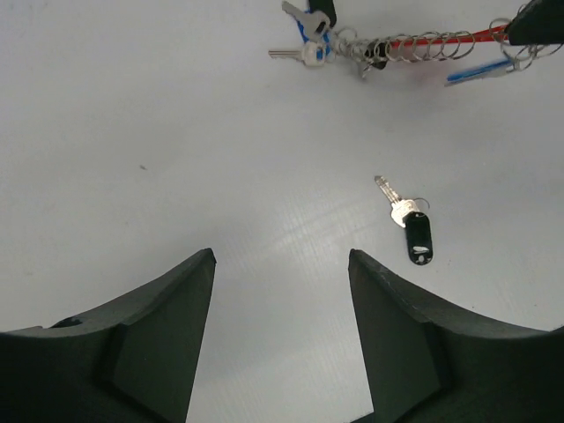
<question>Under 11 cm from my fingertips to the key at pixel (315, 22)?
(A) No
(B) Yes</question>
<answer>A</answer>
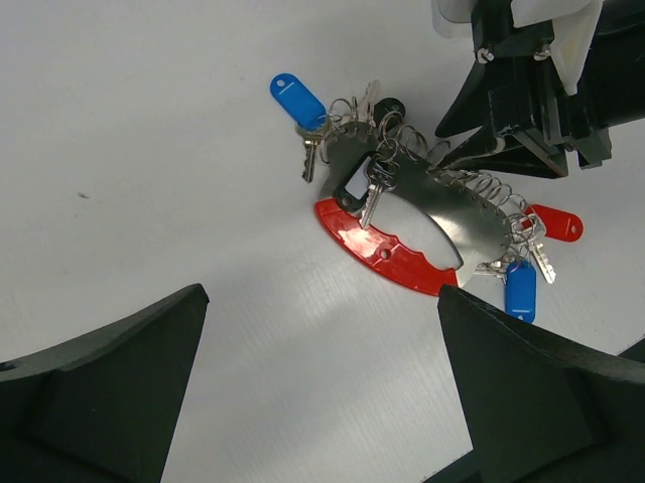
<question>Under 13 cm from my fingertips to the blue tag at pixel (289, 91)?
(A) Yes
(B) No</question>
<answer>B</answer>
